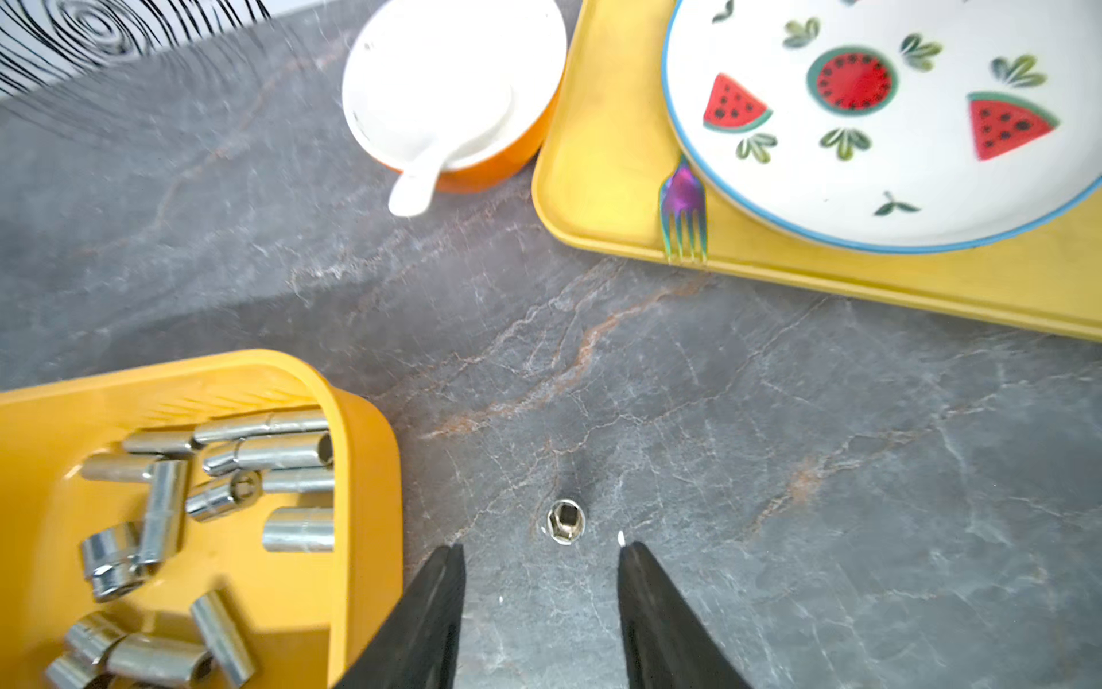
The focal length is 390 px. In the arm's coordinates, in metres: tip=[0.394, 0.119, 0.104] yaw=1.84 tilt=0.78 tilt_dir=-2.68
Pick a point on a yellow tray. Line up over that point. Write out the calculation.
Yellow tray: at (977, 281)
Going straight down, the gripper lands at: (572, 525)
Gap right in the image: about 0.186 m
Gap up in the image: about 0.098 m
Image right, in the arm's axes = (cos(yaw), sin(yaw)) = (cos(1.84), sin(1.84)) = (-0.266, 0.964)
Image up, in the arm's axes = (-sin(yaw), cos(yaw)) = (-0.964, -0.266)
Move = gap right * image right + gap up * image up = 0.186 * (-0.266, 0.964) + 0.098 * (-0.964, -0.266) = (-0.144, 0.153) m
New position = tip + move = (0.394, 0.119) + (-0.144, 0.153) = (0.250, 0.272) m
Distance to move = sqrt((-0.144)^2 + 0.153^2) = 0.210 m
Lined up already (within 0.02 m)? 0.210 >= 0.02, so no
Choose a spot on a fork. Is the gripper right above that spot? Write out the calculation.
Fork: at (683, 190)
Going straight down, the gripper lands at: (572, 525)
Gap right in the image: about 0.062 m
Gap up in the image: about 0.156 m
Image right, in the arm's axes = (cos(yaw), sin(yaw)) = (cos(1.84), sin(1.84)) = (-0.266, 0.964)
Image up, in the arm's axes = (-sin(yaw), cos(yaw)) = (-0.964, -0.266)
Move = gap right * image right + gap up * image up = 0.062 * (-0.266, 0.964) + 0.156 * (-0.964, -0.266) = (-0.167, 0.018) m
New position = tip + move = (0.394, 0.119) + (-0.167, 0.018) = (0.227, 0.137) m
Distance to move = sqrt((-0.167)^2 + 0.018^2) = 0.168 m
Lined up (within 0.02 m)? 0.168 >= 0.02, so no
